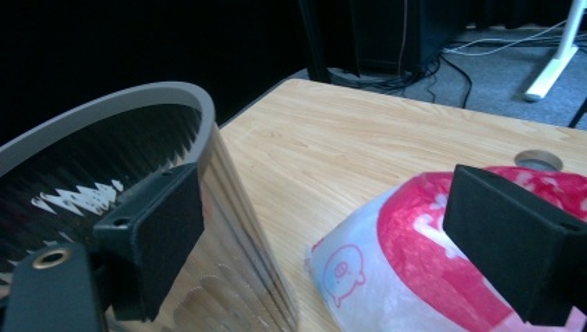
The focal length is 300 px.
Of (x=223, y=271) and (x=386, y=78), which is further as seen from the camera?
(x=386, y=78)

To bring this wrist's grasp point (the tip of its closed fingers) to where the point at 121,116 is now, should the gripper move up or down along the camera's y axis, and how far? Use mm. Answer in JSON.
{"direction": "up", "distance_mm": 49}

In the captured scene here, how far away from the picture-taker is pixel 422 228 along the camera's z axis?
0.752 feet

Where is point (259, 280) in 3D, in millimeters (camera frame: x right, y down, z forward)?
(-25, 86, 226)

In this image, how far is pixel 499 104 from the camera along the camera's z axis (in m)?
1.39

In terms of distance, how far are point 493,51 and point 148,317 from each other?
2.16m

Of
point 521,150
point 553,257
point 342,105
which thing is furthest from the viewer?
point 342,105

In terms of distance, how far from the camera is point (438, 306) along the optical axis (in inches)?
8.06

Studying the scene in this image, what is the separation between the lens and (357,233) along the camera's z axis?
0.879ft

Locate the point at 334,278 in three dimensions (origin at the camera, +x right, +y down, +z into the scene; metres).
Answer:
(0.037, 0.102, 0.271)

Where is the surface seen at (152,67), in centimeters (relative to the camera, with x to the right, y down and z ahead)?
(-56.3, -39.7, 120.4)

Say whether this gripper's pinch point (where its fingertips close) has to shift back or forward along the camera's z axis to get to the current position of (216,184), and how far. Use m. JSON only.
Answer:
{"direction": "forward", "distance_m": 0.058}

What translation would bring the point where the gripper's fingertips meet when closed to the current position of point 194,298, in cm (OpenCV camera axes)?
(-6.4, 6.8, 5.7)

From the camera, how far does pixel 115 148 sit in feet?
0.88

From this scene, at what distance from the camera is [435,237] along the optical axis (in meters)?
0.22

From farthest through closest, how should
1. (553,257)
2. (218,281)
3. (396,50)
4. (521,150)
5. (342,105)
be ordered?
(396,50) > (342,105) > (521,150) > (218,281) > (553,257)

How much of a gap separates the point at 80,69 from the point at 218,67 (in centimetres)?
57.0

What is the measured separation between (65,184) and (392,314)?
28.4 centimetres

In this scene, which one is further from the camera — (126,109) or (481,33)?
(481,33)

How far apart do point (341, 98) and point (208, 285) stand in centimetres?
53.5

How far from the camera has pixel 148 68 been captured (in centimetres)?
119.4

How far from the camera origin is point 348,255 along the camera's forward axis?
266 mm

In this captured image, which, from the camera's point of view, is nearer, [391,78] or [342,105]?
[342,105]

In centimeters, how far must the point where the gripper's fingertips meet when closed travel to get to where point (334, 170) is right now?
37.9

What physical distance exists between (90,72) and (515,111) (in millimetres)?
1730

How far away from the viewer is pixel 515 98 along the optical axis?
1387 millimetres

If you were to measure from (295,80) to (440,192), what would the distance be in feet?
1.92
